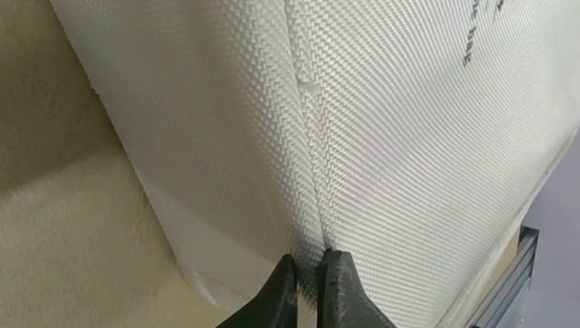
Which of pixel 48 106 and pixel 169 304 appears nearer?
pixel 48 106

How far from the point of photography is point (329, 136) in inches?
5.21

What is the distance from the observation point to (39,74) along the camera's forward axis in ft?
0.513

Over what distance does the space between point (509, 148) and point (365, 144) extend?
0.106 meters

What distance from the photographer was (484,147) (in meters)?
0.199

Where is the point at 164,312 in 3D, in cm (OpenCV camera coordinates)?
(-5.0, 6.0, 21.3)

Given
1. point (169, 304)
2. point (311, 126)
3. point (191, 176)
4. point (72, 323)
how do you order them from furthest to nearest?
1. point (169, 304)
2. point (72, 323)
3. point (191, 176)
4. point (311, 126)

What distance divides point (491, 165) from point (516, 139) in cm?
2.6

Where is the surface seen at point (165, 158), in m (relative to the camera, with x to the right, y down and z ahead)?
(-0.037, -0.002, 0.164)

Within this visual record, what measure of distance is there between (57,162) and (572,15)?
0.770ft

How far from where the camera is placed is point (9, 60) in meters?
0.150

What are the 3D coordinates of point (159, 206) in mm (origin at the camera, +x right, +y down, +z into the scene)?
(-46, 15, 190)

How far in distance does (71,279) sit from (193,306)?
0.059 meters

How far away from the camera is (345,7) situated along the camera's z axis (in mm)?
126

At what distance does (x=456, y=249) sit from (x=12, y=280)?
0.153 meters

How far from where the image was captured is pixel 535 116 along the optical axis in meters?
0.233

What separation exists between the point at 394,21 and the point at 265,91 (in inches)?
1.82

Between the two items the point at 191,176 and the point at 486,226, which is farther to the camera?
the point at 486,226

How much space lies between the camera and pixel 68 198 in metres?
0.172

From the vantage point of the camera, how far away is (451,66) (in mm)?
167

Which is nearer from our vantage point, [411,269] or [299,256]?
[299,256]

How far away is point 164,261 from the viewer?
0.207m

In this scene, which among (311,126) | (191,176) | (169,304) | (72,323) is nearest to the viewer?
(311,126)
